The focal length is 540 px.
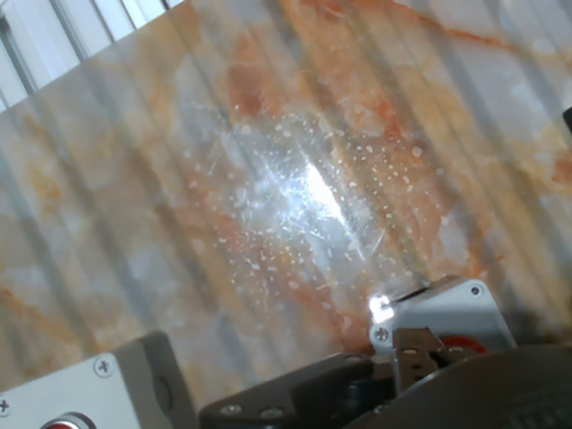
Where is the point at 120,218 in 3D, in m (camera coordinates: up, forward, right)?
(-0.003, 0.392, -0.117)

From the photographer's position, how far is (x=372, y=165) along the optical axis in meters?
0.37

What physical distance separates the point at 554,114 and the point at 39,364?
39.8 centimetres

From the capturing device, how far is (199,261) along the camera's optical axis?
384 mm

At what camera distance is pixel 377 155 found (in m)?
0.37

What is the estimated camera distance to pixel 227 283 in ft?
1.25

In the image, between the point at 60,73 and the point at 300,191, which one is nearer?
the point at 300,191

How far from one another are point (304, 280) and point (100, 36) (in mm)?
231

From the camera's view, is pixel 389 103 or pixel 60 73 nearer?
pixel 389 103

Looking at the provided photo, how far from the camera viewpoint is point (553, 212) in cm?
35.7

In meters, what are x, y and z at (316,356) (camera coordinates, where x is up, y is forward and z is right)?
(-0.098, 0.369, 0.021)

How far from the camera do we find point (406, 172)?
37.1 cm

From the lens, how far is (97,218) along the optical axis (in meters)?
0.39

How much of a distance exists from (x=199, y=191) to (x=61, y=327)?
13.6 centimetres

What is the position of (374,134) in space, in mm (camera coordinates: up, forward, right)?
(57, 375, 62)

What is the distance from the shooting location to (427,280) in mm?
363

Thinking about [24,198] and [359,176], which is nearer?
[359,176]

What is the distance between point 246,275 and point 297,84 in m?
0.14

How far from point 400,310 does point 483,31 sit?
208 mm

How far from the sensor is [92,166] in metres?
0.40

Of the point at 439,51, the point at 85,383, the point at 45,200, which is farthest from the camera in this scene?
the point at 45,200

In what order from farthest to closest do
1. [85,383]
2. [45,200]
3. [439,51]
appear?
[45,200] > [439,51] > [85,383]

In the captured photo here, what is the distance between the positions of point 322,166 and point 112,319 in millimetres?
182
